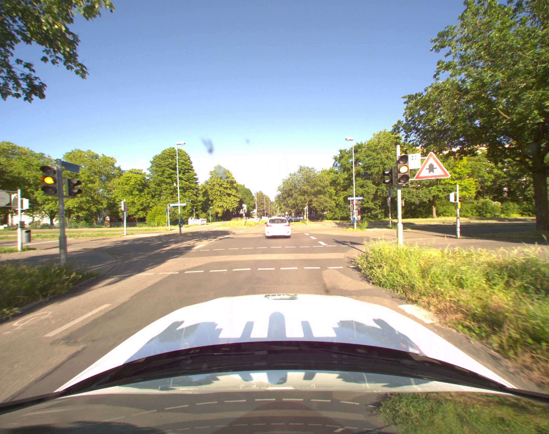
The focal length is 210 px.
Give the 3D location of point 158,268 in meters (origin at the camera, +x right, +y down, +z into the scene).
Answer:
(-3.79, 1.66, 6.53)

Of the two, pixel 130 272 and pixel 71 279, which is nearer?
pixel 71 279

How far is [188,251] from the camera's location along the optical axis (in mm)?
9921

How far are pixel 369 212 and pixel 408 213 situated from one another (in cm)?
1227

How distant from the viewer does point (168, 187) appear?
44.8m

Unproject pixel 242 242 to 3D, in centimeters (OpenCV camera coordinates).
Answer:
(-212, 160, 1221)

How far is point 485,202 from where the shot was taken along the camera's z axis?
41822 millimetres

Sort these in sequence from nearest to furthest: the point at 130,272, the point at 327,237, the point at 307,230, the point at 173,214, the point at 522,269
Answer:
the point at 522,269
the point at 130,272
the point at 327,237
the point at 307,230
the point at 173,214

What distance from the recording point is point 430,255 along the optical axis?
5065 millimetres

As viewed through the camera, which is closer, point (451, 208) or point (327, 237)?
point (327, 237)

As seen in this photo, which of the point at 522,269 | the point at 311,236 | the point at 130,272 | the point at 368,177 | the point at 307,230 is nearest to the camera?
the point at 522,269

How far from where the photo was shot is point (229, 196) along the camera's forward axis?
67867 millimetres

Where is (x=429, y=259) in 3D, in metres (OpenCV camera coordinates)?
(3.17, 0.91, 4.30)

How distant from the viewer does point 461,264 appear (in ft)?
13.6

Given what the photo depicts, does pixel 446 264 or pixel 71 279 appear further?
pixel 71 279

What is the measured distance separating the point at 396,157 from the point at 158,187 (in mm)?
49423

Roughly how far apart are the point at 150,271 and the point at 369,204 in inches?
1577

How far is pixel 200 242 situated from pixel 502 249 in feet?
42.4

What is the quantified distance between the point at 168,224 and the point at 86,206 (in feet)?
44.5

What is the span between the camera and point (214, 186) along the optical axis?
6534cm

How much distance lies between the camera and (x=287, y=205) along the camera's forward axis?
42228 millimetres

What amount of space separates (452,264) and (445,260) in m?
0.40

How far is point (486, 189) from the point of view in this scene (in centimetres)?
5426
